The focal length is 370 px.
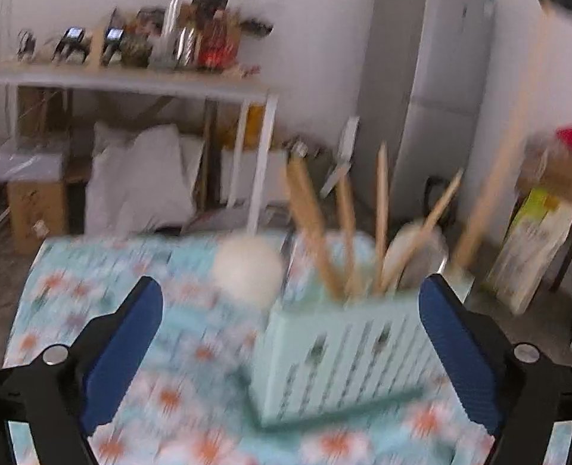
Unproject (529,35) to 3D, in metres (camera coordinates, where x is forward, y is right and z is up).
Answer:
(1.661, 1.533, 1.171)

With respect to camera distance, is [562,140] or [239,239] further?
[562,140]

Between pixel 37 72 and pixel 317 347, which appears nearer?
pixel 317 347

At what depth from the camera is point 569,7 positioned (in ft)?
0.497

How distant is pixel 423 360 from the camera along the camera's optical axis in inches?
12.84

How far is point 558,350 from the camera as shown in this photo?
116.4 cm

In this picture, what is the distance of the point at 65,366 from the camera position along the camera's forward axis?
70mm

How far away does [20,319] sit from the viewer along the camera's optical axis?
339 millimetres

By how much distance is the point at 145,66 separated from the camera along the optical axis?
3.949ft

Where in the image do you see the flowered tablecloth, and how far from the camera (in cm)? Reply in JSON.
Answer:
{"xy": [183, 408], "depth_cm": 28.2}

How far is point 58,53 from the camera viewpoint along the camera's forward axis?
1.218 m

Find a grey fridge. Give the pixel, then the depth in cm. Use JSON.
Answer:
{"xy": [427, 86], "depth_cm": 192.7}

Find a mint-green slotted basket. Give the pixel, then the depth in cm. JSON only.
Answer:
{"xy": [341, 366], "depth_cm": 28.1}

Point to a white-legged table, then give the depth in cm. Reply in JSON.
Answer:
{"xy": [111, 83], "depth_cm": 93.3}

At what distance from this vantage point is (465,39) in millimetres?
1854

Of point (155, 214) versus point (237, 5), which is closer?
point (155, 214)

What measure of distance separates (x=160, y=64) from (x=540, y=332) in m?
1.922

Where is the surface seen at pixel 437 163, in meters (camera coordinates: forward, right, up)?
(2.174, 0.968, 0.425)

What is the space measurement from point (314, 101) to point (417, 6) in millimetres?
959

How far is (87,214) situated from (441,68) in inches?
81.10

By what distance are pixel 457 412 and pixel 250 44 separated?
7.532ft

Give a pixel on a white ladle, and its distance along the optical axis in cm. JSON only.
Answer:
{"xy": [248, 273], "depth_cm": 28.4}
